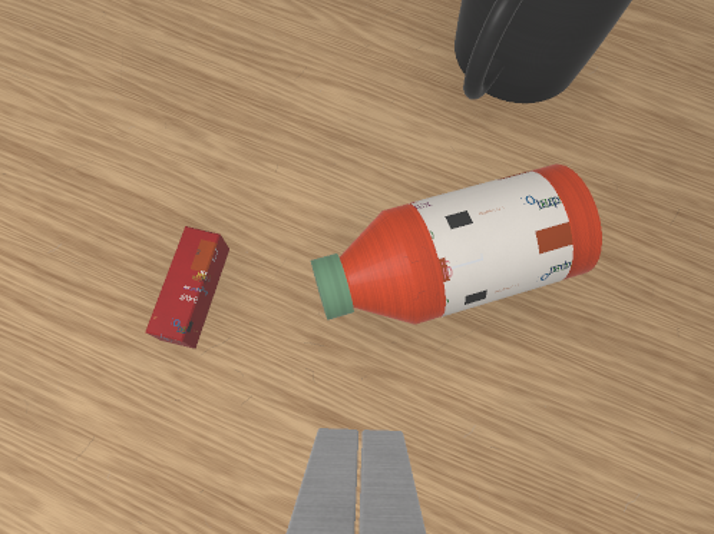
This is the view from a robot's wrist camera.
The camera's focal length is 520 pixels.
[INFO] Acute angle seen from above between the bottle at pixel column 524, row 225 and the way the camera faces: 70°
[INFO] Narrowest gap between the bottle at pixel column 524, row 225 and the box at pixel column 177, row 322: 49 mm
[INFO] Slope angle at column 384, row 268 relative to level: 34°
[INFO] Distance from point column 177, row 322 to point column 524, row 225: 168 mm
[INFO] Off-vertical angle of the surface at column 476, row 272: 50°
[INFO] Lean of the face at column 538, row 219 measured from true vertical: 81°
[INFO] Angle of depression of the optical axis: 72°
